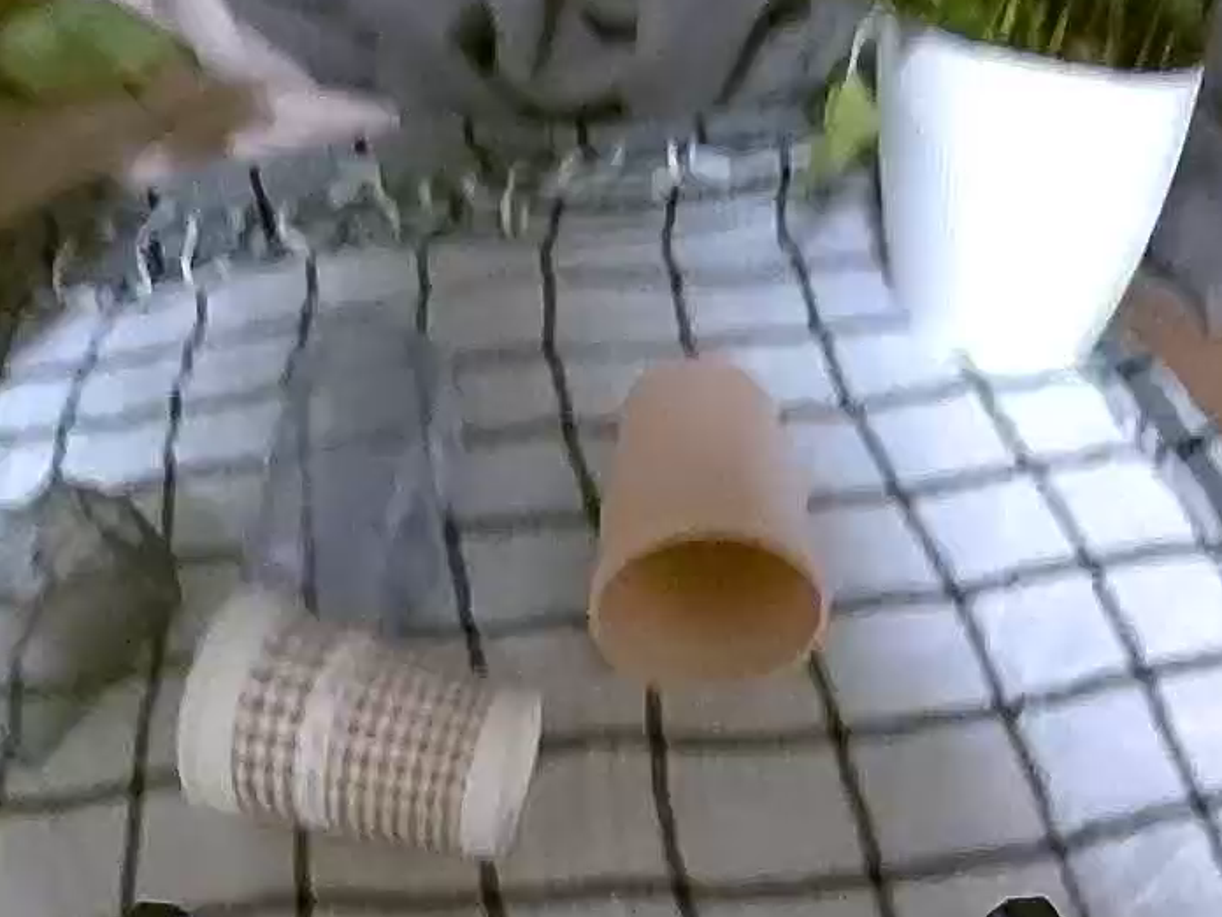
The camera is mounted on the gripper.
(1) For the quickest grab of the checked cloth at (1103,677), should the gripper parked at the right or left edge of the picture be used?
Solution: right
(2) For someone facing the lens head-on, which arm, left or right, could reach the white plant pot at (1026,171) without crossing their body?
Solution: left
